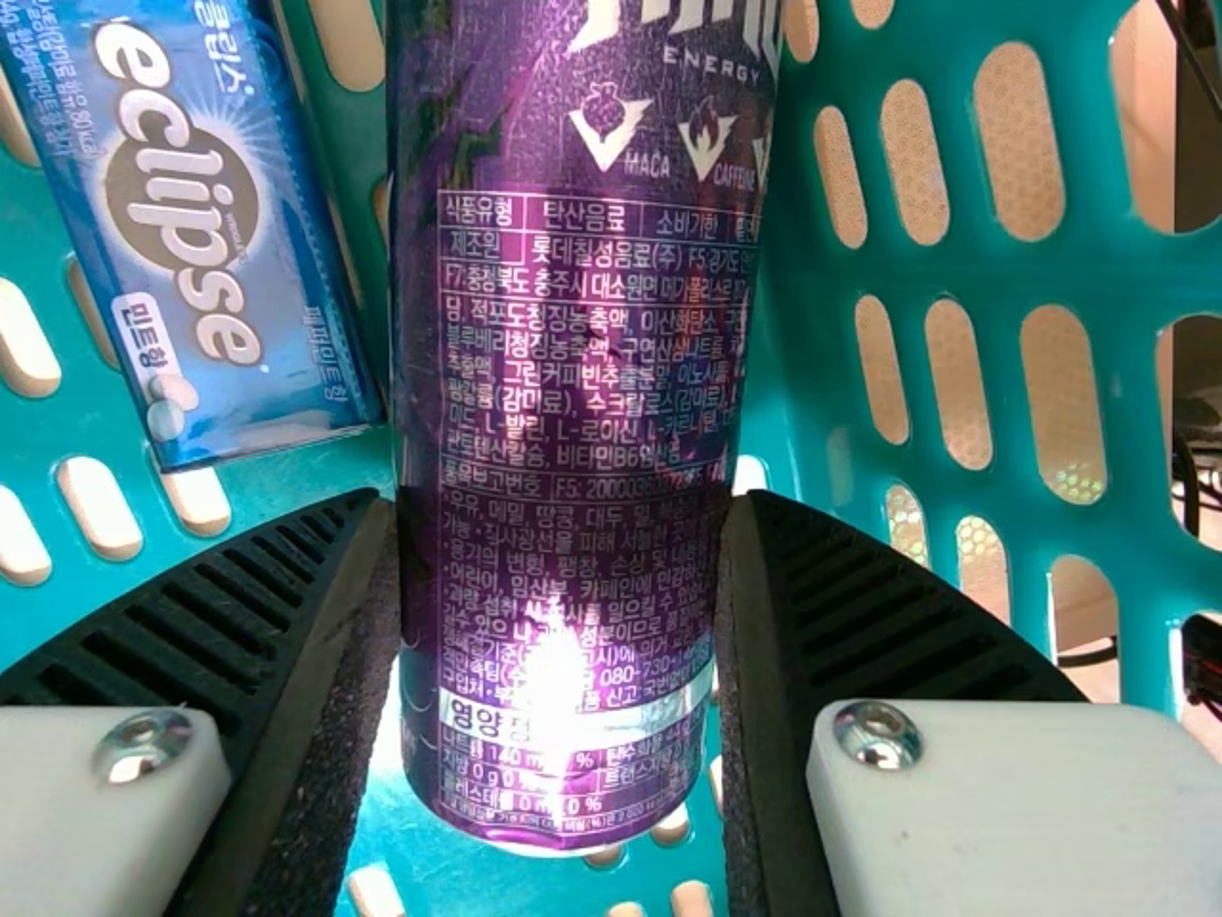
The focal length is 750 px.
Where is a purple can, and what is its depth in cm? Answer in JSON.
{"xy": [573, 363], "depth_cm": 9.1}
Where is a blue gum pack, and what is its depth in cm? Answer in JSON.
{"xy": [201, 220], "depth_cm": 11.6}
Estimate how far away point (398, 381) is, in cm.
10.5
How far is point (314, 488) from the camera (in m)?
0.15
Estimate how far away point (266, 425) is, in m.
0.12
